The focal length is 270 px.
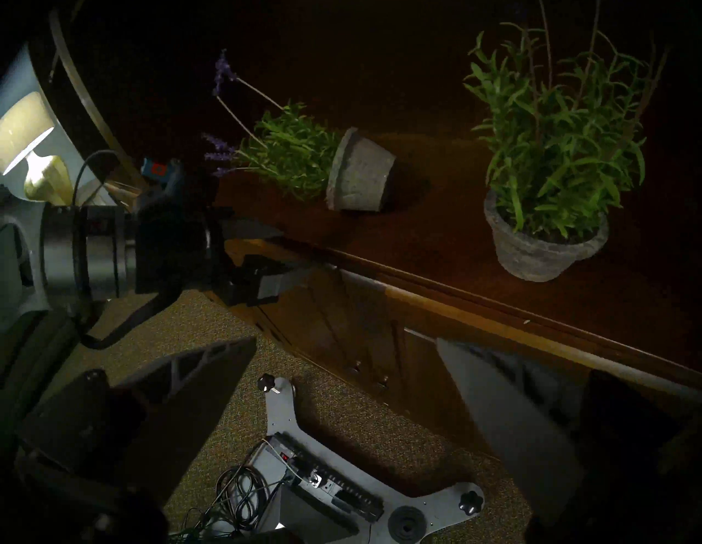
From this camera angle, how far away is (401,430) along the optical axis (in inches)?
32.04

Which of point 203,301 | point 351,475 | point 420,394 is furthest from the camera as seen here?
point 203,301

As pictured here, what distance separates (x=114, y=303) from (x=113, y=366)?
500mm

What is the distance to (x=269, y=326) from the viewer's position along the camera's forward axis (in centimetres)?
82.5

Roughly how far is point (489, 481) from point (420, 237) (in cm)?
82.2

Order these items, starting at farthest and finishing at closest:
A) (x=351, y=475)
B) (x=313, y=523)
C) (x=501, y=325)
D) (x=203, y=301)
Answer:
1. (x=203, y=301)
2. (x=351, y=475)
3. (x=313, y=523)
4. (x=501, y=325)

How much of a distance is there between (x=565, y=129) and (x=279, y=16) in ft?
1.615

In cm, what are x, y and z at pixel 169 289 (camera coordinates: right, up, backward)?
(-14.0, -1.5, -19.9)

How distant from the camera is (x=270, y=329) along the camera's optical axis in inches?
33.81

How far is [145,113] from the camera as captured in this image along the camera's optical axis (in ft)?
1.339

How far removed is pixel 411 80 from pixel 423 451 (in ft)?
3.089

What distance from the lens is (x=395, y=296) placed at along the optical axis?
0.269 metres

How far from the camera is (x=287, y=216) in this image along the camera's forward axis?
0.366 meters

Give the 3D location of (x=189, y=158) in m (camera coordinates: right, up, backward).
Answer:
(-0.324, 0.231, -0.512)

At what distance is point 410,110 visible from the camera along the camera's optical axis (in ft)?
1.353

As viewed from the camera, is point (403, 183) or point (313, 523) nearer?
point (403, 183)

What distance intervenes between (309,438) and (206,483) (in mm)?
458

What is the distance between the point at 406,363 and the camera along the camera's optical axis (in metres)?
0.394

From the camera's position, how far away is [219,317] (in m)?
1.273

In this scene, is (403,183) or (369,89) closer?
(403,183)

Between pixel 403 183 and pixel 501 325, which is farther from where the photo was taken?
pixel 403 183

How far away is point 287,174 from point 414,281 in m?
0.184

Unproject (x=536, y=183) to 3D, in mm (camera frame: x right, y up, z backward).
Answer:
(128, 58, -164)
